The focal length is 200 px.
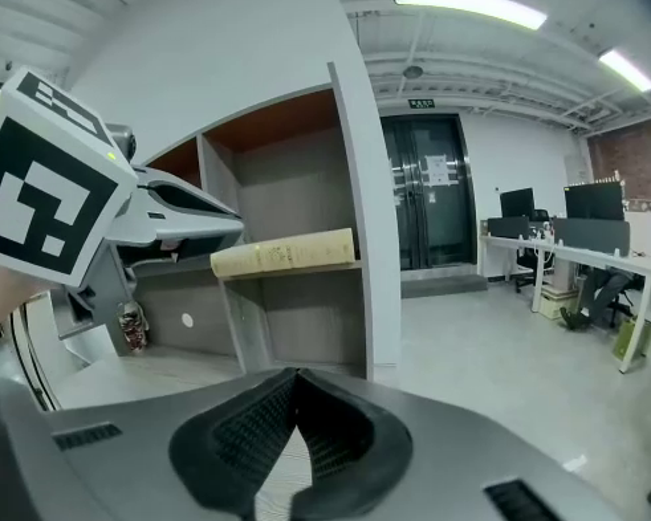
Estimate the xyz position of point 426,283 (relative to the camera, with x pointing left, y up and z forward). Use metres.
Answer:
(-1.472, -0.320, 2.779)

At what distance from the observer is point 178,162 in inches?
13.83

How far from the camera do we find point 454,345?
1520 millimetres

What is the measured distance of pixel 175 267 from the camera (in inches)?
18.62

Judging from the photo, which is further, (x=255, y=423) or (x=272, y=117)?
(x=272, y=117)

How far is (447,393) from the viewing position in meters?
1.050

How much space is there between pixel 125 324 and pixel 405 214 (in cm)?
292.3

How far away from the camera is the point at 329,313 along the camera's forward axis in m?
0.449

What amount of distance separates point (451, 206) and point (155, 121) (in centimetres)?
308.8

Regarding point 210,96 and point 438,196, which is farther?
point 438,196

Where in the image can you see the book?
[284,251]

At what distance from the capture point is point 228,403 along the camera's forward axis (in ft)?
0.200

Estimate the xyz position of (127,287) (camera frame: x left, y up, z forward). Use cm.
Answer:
(11.3, -1.5, 8.3)

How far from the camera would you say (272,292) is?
460 millimetres

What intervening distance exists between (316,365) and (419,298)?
8.393 ft

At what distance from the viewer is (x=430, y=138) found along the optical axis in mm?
2372

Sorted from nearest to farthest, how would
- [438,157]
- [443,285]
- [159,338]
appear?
[159,338] < [438,157] < [443,285]

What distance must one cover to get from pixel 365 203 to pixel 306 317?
286 mm
